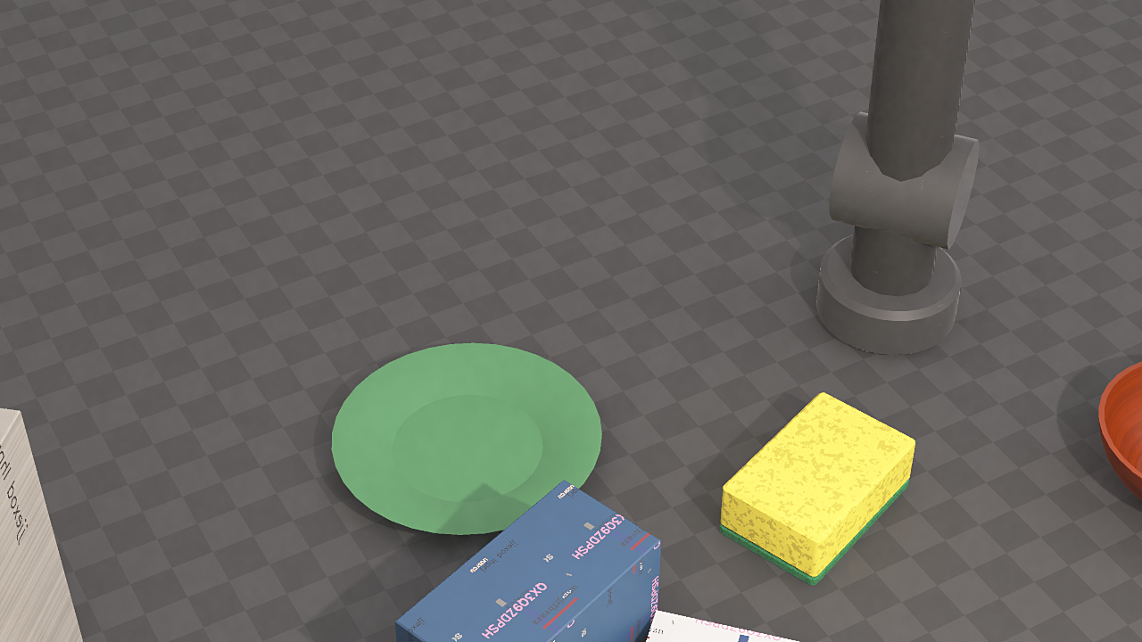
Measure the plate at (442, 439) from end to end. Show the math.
Real span ≈ 15.1 cm
Opposite edges: (332, 439), (600, 439)
Span in the image = 600 - 332 = 268 px
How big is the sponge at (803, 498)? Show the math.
Real span ≈ 10.2 cm
Opposite edges: (753, 552), (877, 420)
Span in the image = sqrt((877 - 753)^2 + (552 - 420)^2) = 181 px
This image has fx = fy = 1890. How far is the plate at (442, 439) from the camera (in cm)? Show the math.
Depth = focal length * real span / span in the image = 1890 * 15.1 / 268 = 106.5 cm
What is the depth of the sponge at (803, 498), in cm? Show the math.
Depth = focal length * real span / span in the image = 1890 * 10.2 / 181 = 106.5 cm
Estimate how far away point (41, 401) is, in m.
1.104
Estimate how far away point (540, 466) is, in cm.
105.7
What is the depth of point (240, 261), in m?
1.199
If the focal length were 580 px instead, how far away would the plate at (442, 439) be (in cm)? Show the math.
Depth = focal length * real span / span in the image = 580 * 15.1 / 268 = 32.7 cm
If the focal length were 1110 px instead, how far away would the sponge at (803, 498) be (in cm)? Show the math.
Depth = focal length * real span / span in the image = 1110 * 10.2 / 181 = 62.6 cm
